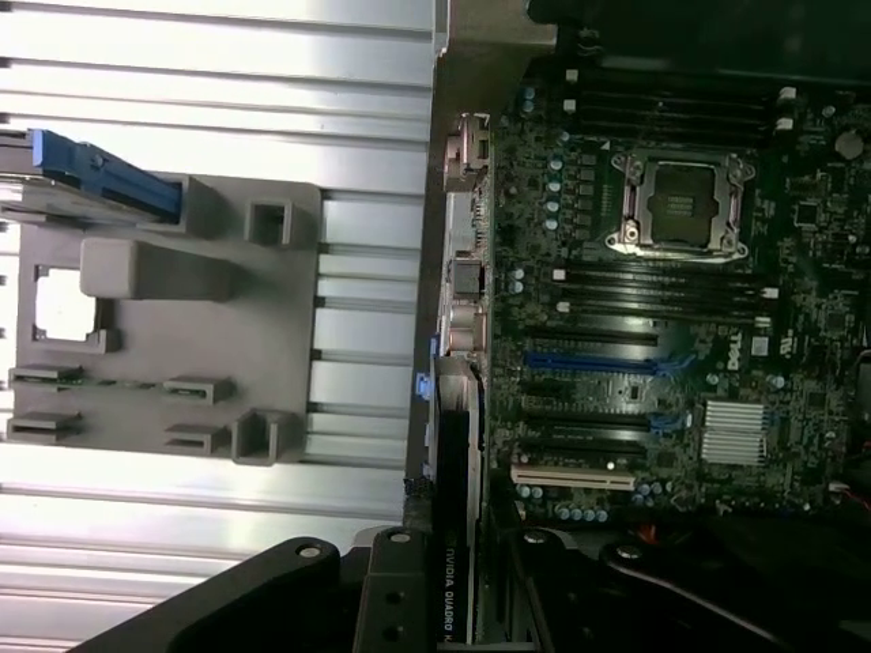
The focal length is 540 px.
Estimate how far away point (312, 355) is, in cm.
40.5
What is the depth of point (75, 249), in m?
0.39
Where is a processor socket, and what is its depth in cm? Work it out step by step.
Pixel: (682, 196)
Edges: (623, 201), (741, 210)
Apparent size = √((741 - 623)² + (210 - 201)²) = 118 px
Real size ≈ 8.5 cm
Depth = focal length × real size / apparent size = 540 × 8.5 / 118 = 38.9 cm
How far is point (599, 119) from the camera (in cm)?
37.2
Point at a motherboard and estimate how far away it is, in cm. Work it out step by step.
Pixel: (678, 252)
Edges: (673, 79), (673, 512)
Apparent size = 512 - 79 = 433 px
Real size ≈ 30.9 cm
Depth = focal length × real size / apparent size = 540 × 30.9 / 433 = 38.5 cm
